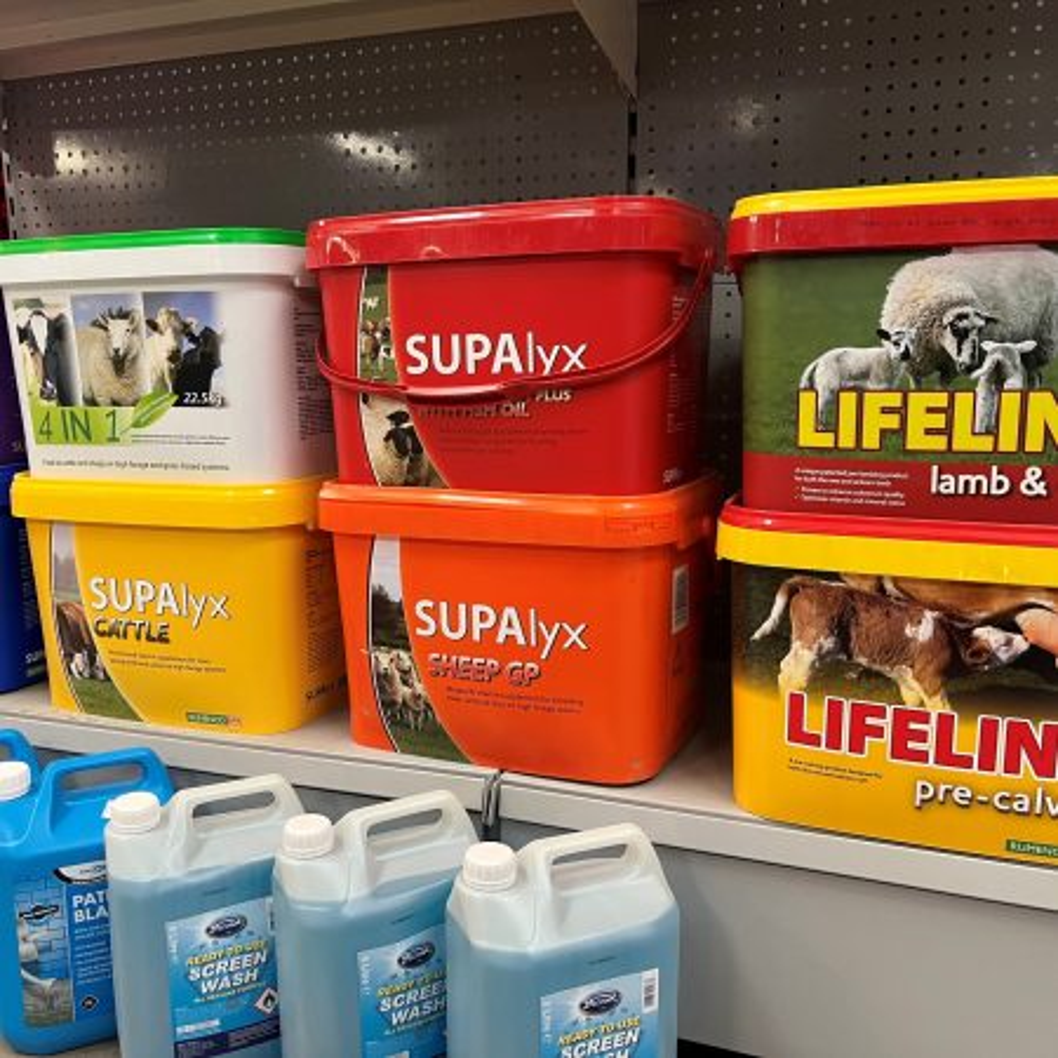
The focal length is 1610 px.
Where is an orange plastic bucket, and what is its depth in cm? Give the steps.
Location: (523, 626)
Edge pixels: (344, 603), (697, 645)
Apparent size = √((697 - 344)² + (645 - 603)²) = 355 px
Actual size ≈ 31.9 cm
Depth = focal length · actual size / apparent size = 1610 · 31.9 / 355 = 144.7 cm
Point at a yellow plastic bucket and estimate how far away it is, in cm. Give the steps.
Location: (186, 603)
Edge pixels: (31, 551), (342, 652)
Apparent size = √((342 - 31)² + (652 - 551)²) = 327 px
Actual size ≈ 31.9 cm
Depth = focal length · actual size / apparent size = 1610 · 31.9 / 327 = 157.1 cm
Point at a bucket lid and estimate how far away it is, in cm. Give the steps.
Location: (516, 233)
Edge pixels: (309, 238), (713, 224)
Apparent size = √((713 - 309)² + (238 - 224)²) = 404 px
Actual size ≈ 34.8 cm
Depth = focal length · actual size / apparent size = 1610 · 34.8 / 404 = 138.7 cm
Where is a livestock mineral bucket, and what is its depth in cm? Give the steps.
Location: (520, 344)
Edge pixels: (327, 344), (704, 344)
Apparent size = 704 - 327 = 377 px
Actual size ≈ 32.8 cm
Depth = focal length · actual size / apparent size = 1610 · 32.8 / 377 = 140.1 cm
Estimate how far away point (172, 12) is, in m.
1.774
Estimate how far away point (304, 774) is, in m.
1.514
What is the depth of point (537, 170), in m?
1.791
